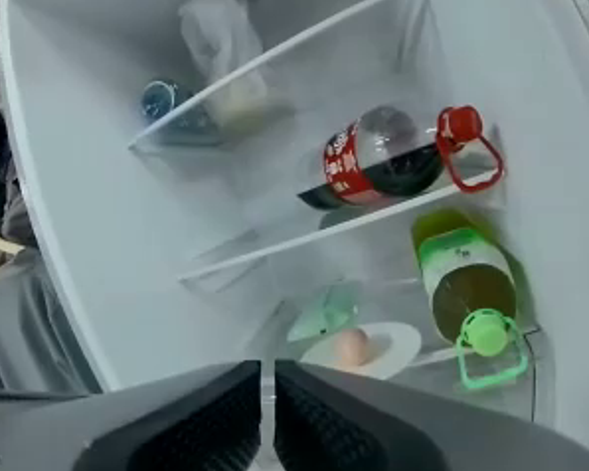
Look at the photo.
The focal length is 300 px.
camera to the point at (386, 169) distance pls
11.7 in.
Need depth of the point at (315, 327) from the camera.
18.2 in.
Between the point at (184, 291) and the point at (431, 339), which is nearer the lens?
The point at (431, 339).
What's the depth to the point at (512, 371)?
9.1 in.
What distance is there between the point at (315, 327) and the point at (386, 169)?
10.8 in.
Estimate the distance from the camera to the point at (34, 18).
9.7 in.
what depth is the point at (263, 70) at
16.3 in.
